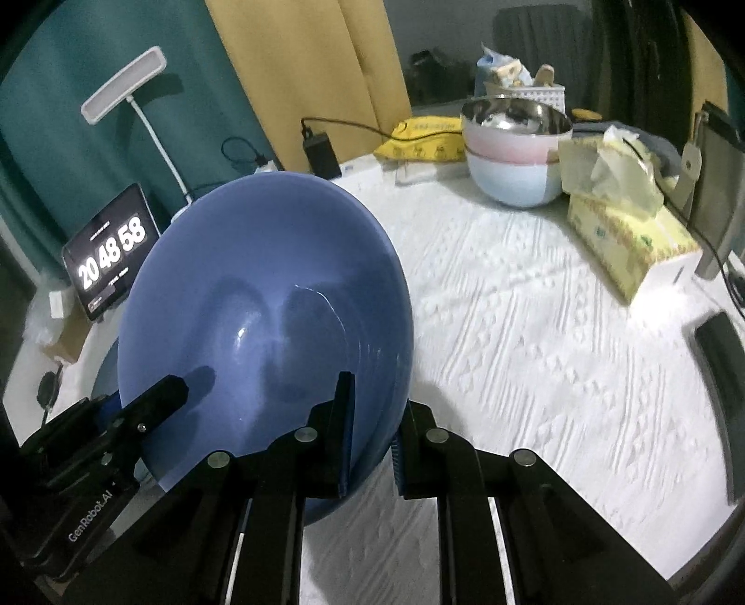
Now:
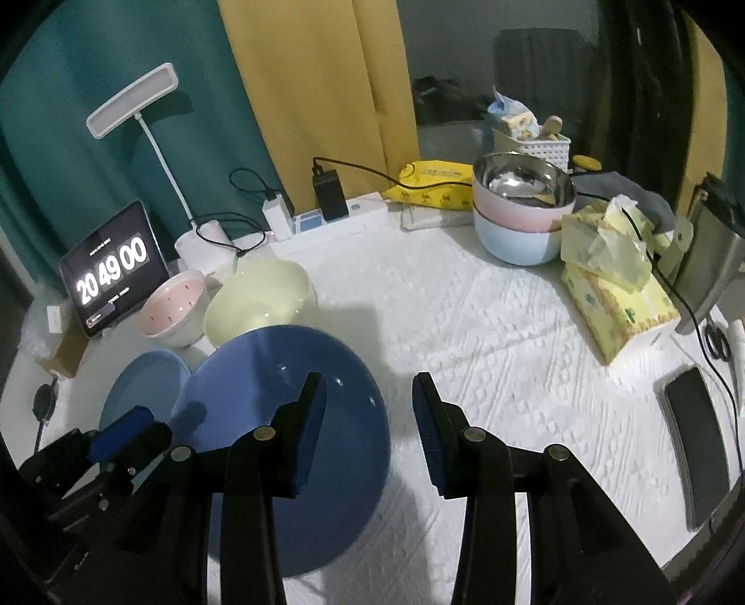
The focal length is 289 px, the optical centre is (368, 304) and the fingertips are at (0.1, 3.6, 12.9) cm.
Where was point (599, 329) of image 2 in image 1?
[614, 265]
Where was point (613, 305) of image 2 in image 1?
[626, 233]
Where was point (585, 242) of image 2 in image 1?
[587, 168]
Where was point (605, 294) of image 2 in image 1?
[615, 223]
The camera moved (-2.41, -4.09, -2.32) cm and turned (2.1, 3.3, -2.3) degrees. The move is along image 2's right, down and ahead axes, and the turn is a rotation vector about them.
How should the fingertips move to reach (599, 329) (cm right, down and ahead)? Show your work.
Same point in image 1: (614, 265)
Lens distortion: too large to triangulate
Depth by eye ≈ 20.3 cm
Right of the camera ≈ 21.4 cm
Down from the camera ≈ 2.4 cm
Offset = (right, down, depth) - fingertips = (21.4, 2.4, 20.3) - (0.1, 3.6, 12.9) = (21.3, -1.2, 7.4) cm
Between the fingers? no
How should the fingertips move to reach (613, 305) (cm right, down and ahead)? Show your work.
Same point in image 1: (626, 233)
Lens distortion: too large to triangulate
Depth by eye ≈ 18.1 cm
Right of the camera ≈ 21.0 cm
Down from the camera ≈ 0.1 cm
Offset = (right, down, depth) - fingertips = (21.0, 0.1, 18.1) - (0.1, 3.6, 12.9) = (20.9, -3.5, 5.2) cm
Between the fingers? no
